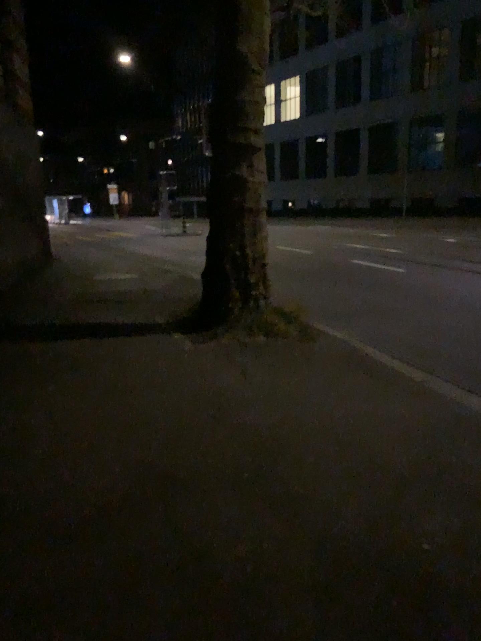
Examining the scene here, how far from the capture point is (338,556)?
236 centimetres

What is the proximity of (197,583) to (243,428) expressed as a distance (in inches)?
63.0

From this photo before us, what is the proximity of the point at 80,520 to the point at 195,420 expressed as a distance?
4.40 ft

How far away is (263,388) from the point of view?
4535 mm

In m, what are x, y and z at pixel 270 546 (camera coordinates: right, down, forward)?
(0.14, 1.05, 2.42)

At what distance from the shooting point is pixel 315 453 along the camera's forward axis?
3.37 meters

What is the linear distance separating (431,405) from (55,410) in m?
2.90

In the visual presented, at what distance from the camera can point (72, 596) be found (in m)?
2.10

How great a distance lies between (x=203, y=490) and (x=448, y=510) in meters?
1.27

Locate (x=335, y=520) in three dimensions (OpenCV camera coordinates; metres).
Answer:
(0.47, 1.02, 2.63)

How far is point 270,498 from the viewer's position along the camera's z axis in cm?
284

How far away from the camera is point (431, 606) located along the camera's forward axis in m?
2.07

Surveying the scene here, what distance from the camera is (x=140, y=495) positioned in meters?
2.84

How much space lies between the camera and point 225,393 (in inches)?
173

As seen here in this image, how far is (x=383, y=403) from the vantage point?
4.26 metres

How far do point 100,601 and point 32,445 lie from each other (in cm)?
158

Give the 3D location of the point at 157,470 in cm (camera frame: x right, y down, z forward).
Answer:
(-47, 91, 312)
